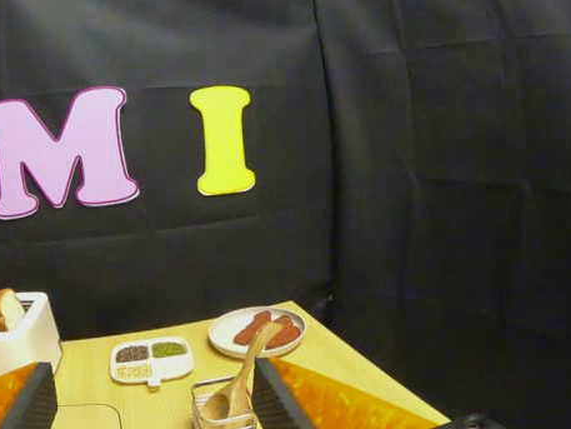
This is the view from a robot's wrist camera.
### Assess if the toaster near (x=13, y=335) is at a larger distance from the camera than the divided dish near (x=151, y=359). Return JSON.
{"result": false}

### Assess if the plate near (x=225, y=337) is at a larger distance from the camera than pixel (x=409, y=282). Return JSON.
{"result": false}

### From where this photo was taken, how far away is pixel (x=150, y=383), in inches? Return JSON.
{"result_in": 24.3}

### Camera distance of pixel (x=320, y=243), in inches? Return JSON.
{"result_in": 50.0}

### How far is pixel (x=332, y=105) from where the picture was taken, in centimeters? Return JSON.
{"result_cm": 124.0}

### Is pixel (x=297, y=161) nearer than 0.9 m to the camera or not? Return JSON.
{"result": false}

